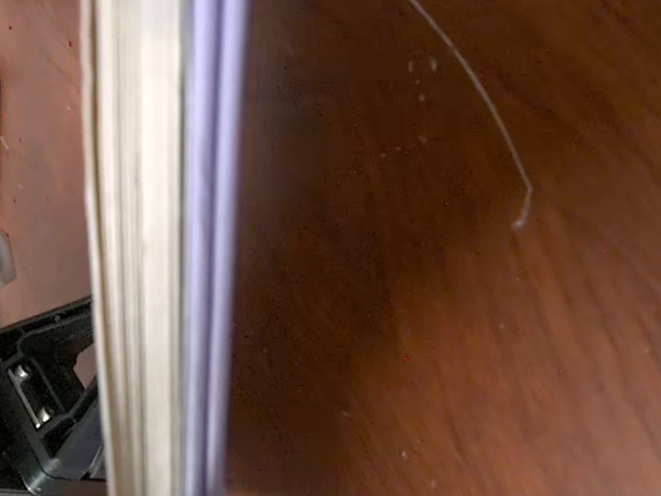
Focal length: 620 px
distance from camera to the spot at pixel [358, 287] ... 7.1 inches
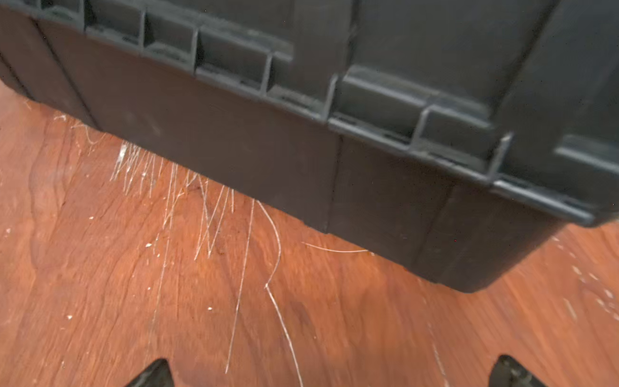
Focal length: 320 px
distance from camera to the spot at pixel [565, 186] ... 3.7 inches
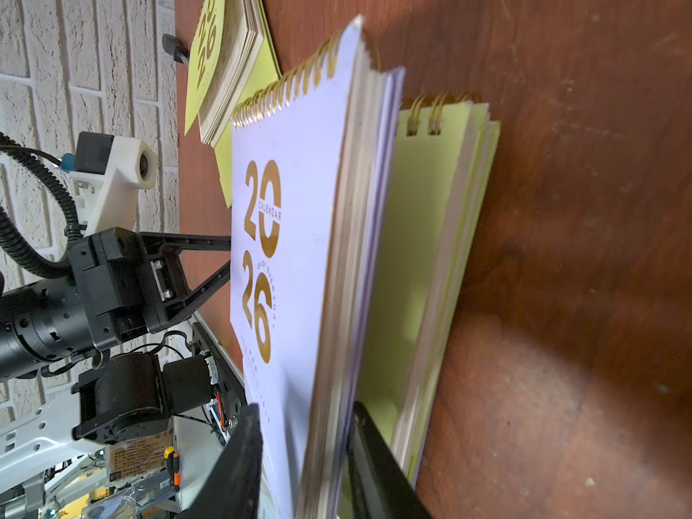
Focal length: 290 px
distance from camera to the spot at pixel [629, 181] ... 3.8 inches
